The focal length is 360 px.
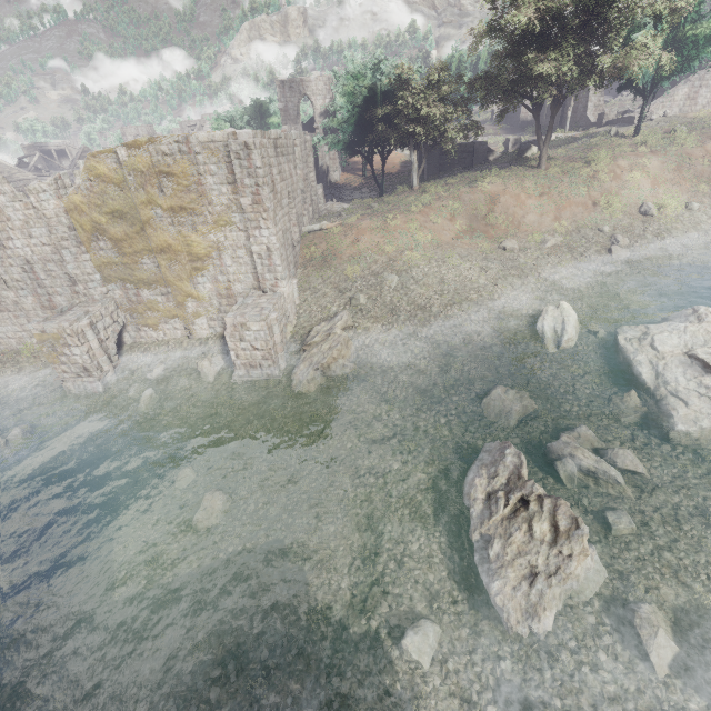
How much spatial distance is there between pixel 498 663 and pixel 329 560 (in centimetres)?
457

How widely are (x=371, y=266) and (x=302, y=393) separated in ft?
32.7

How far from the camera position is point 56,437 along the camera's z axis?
16.1 meters

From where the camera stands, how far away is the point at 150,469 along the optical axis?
14062mm

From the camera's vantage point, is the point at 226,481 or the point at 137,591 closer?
the point at 137,591

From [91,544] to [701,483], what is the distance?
756 inches

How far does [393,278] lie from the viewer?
20797mm

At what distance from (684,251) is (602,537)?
70.7 feet

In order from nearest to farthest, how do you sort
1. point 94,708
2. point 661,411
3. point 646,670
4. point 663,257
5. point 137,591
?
point 646,670 → point 94,708 → point 137,591 → point 661,411 → point 663,257

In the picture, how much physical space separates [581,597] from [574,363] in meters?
9.61

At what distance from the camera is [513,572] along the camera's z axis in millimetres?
7984

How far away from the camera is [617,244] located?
2236 centimetres

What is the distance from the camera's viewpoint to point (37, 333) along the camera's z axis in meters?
16.7

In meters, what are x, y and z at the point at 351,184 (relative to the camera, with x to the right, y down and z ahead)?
(-0.45, -19.85, 41.38)

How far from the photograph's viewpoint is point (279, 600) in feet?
30.8

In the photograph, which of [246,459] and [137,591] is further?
[246,459]

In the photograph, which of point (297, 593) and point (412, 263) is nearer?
point (297, 593)

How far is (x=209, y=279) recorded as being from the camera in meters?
18.4

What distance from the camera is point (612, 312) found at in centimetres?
1797

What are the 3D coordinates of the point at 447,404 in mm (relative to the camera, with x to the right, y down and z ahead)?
(3652, 1970, 14164)

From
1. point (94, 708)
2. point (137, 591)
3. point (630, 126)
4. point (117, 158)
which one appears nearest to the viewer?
point (94, 708)

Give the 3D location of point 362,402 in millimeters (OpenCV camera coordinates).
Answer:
(303, 1981, 14914)

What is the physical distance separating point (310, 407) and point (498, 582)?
932 centimetres
